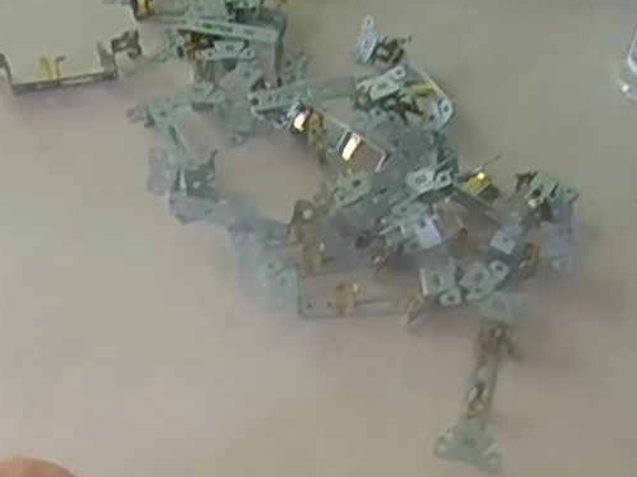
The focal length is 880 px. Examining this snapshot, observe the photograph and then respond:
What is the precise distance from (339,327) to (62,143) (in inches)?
8.73

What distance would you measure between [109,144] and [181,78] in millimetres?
74

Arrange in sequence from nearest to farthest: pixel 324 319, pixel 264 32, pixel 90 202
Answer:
pixel 324 319 < pixel 90 202 < pixel 264 32

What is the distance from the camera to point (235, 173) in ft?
1.867

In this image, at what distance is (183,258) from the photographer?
0.508 meters

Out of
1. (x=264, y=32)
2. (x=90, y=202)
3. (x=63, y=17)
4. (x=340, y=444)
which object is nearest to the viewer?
(x=340, y=444)

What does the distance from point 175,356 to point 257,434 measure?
6.4cm

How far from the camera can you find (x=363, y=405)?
458 millimetres

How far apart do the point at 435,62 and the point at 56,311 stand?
31.0 cm

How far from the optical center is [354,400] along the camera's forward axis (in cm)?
46.0

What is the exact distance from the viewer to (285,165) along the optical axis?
22.31 inches

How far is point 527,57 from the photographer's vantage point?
63.5 cm

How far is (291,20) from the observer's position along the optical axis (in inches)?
26.02

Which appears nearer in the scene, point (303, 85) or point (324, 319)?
point (324, 319)

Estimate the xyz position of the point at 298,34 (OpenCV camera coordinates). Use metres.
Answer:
(-0.014, -0.147, 0.655)

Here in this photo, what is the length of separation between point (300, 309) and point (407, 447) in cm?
10.0

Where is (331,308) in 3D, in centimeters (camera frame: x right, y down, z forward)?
(0.8, 3.9, 49.4)

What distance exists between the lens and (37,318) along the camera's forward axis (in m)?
0.487

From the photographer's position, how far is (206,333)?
1.573 feet

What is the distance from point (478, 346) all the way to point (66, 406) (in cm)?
21.9

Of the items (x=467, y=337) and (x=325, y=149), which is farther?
(x=325, y=149)

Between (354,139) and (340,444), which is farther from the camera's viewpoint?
(354,139)

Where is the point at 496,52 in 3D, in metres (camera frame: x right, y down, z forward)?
(0.126, -0.132, 0.635)
